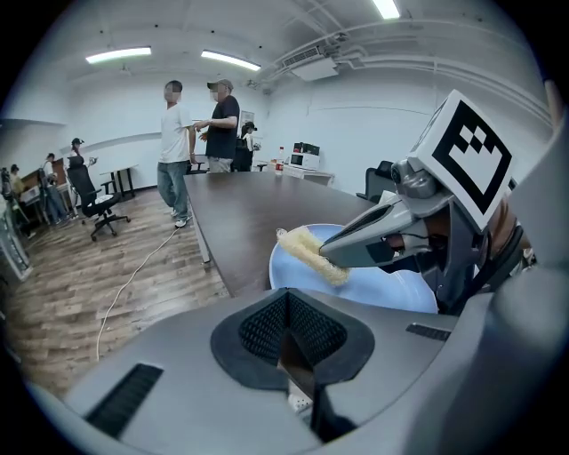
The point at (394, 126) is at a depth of 1.73 meters.
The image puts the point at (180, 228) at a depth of 1.55 meters.
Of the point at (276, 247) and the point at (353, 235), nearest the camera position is the point at (353, 235).
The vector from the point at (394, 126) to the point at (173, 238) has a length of 3.92 meters.
